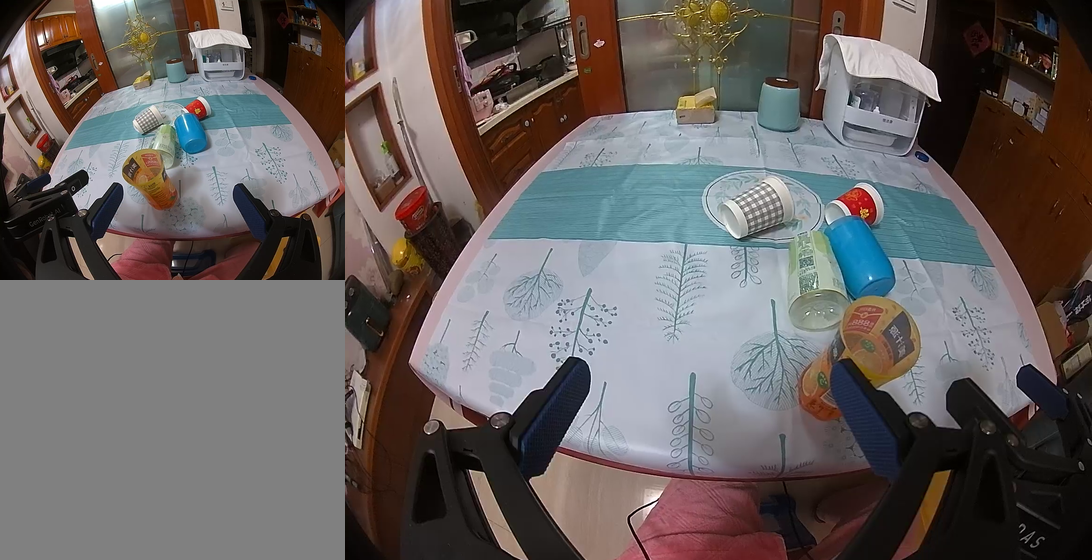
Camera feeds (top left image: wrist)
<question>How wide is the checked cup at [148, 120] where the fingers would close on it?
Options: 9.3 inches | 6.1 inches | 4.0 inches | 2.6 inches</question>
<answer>4.0 inches</answer>
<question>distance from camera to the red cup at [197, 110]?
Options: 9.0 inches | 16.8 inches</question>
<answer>16.8 inches</answer>
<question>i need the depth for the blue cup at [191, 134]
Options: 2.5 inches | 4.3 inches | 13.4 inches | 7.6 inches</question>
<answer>13.4 inches</answer>
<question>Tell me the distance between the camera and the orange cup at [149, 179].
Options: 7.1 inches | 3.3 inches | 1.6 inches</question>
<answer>7.1 inches</answer>
